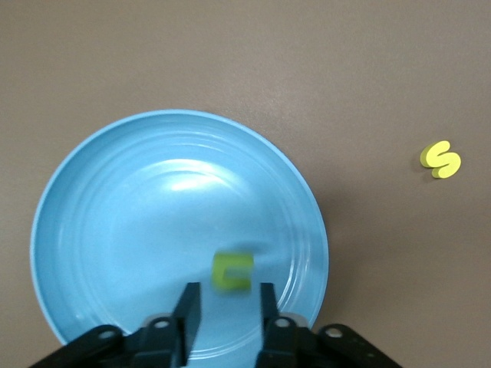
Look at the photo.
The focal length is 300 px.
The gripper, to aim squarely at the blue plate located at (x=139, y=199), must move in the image up.
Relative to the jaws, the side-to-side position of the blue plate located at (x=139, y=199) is 68 mm to the left.
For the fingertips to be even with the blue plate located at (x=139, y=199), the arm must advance 53 mm.
